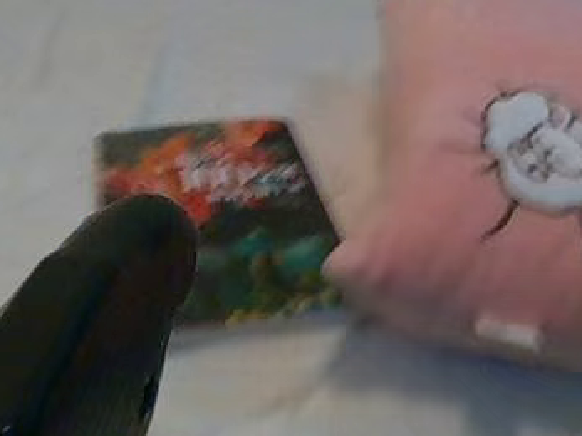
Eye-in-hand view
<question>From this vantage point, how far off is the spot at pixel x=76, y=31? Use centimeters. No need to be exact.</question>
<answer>67 cm</answer>
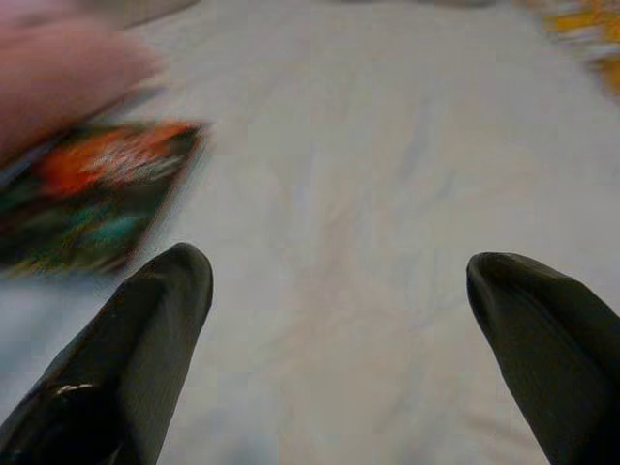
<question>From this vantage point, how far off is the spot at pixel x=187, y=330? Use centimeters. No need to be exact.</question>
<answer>8 cm</answer>
